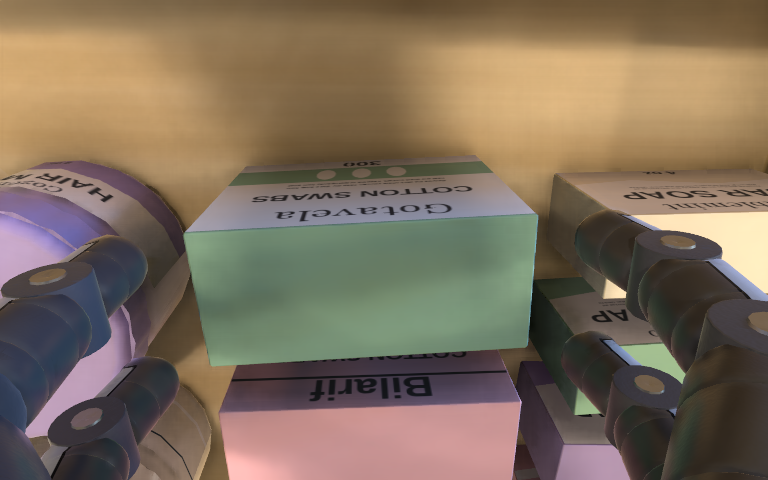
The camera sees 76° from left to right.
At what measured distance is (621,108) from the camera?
0.681 ft

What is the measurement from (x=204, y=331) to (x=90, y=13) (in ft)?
0.434

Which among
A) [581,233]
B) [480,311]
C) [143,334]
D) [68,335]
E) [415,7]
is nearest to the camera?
[68,335]

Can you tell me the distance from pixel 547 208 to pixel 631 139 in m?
0.045

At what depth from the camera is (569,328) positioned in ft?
0.640

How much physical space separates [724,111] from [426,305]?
165 mm

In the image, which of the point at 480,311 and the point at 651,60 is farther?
the point at 651,60

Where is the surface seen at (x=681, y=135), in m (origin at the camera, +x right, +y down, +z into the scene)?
(0.129, -0.045, 0.213)

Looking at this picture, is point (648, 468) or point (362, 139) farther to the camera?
point (362, 139)

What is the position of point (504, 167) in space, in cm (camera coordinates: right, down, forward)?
(5.3, -3.2, 21.5)

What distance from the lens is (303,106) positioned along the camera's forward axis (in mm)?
202

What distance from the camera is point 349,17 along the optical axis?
190 millimetres

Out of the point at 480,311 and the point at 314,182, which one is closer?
the point at 480,311

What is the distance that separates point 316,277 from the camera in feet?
0.467

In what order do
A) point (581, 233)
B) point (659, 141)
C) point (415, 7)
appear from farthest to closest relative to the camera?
point (659, 141), point (415, 7), point (581, 233)

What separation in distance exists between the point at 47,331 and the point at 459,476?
0.140 meters

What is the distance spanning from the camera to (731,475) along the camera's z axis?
0.049 m

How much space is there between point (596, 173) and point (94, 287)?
194 mm

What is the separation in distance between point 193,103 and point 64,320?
5.13 inches

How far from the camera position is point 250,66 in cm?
19.5

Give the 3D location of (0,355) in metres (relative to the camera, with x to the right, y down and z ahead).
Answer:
(-0.060, 0.018, 0.076)

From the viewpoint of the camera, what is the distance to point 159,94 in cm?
19.7

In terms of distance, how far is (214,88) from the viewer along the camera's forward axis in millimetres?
197
